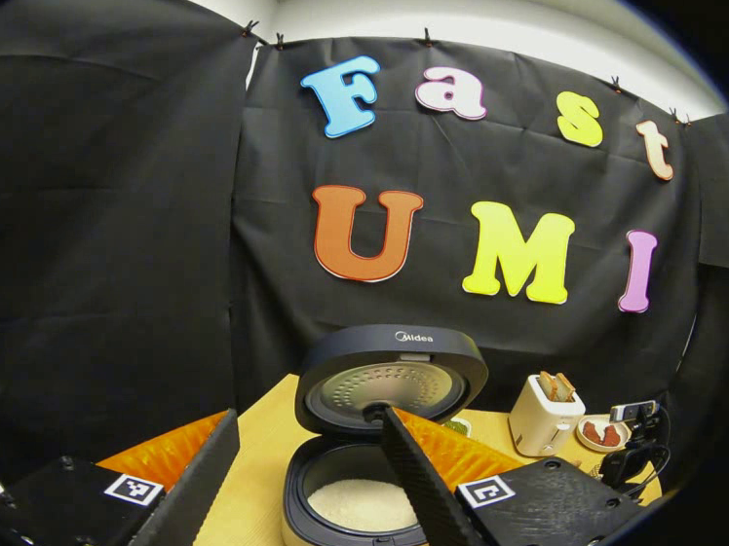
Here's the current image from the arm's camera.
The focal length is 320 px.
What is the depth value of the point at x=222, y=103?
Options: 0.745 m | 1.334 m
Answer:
0.745 m
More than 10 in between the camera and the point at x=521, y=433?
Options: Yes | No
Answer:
Yes
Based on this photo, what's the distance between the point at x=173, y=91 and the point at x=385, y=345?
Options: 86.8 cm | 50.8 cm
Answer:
86.8 cm
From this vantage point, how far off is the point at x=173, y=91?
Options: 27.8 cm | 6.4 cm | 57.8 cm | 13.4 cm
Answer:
57.8 cm
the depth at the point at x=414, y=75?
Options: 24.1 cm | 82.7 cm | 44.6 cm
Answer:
82.7 cm
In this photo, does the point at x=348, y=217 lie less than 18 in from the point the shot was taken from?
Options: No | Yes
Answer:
No
